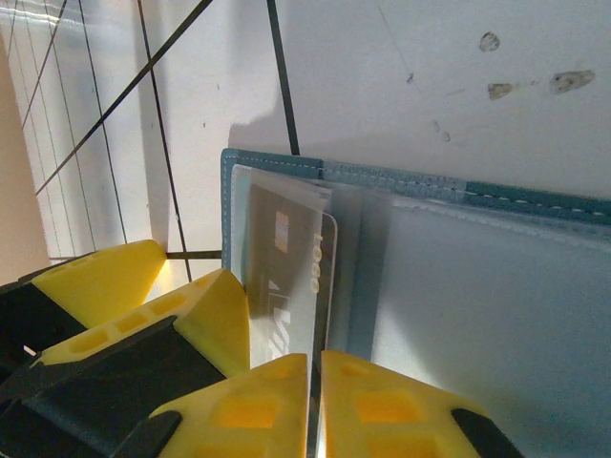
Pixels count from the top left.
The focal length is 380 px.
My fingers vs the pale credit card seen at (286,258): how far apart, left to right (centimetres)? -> Probably 0.8 centimetres left.
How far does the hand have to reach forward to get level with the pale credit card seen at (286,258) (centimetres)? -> 3.4 centimetres in the pointing direction.
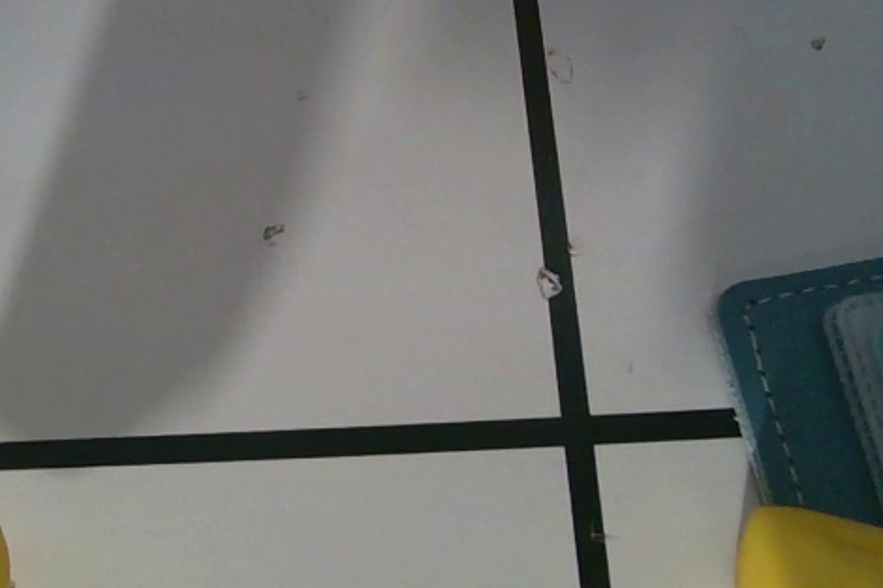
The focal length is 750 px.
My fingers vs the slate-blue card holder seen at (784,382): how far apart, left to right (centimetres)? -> Probably 5.6 centimetres right.
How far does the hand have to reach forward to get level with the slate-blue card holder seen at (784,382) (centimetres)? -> 1.4 centimetres in the pointing direction.
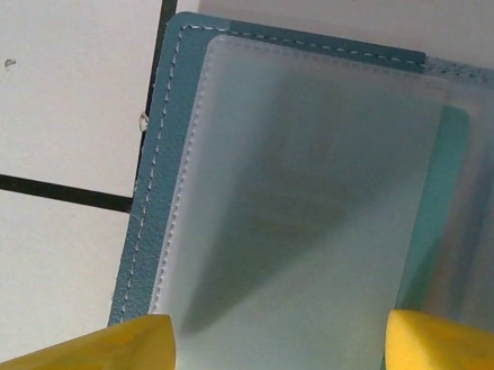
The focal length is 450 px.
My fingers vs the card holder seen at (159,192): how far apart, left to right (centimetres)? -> Probably 2.8 centimetres left.
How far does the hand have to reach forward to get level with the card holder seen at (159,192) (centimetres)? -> 2.5 centimetres in the pointing direction.
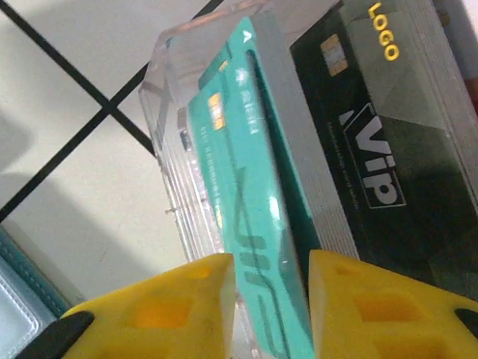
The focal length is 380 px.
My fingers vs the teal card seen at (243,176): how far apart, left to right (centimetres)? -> Probably 0.8 centimetres left.
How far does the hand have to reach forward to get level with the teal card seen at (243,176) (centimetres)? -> 2.6 centimetres in the pointing direction.
